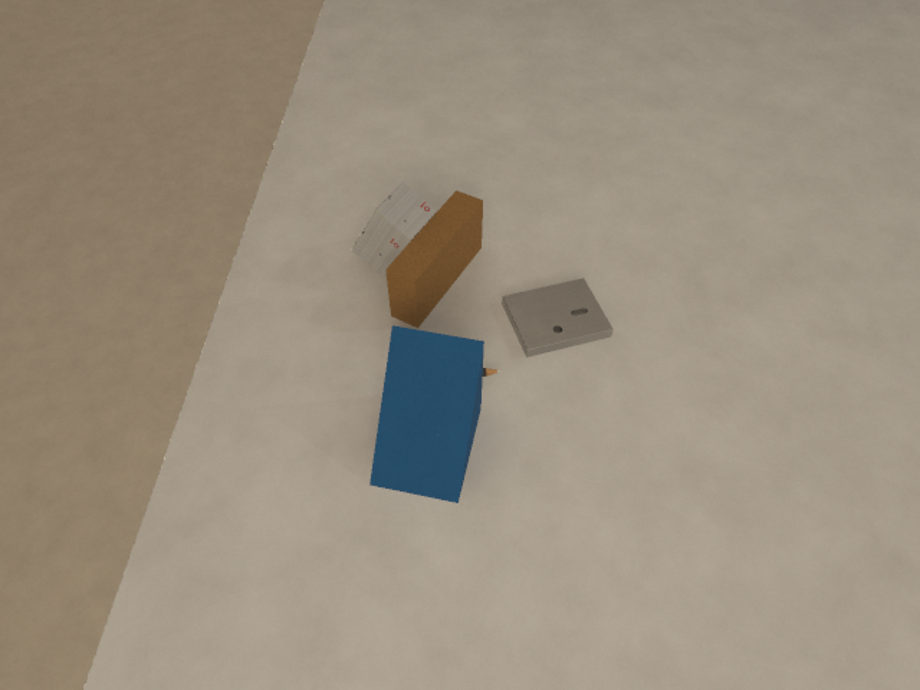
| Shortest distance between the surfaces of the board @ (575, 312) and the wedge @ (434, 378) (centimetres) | 7.6 |
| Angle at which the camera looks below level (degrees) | 51 |
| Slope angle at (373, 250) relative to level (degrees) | 90 |
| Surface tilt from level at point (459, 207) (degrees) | 0 |
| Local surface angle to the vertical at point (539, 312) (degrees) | 90 |
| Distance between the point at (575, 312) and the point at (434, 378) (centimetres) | 20.3 |
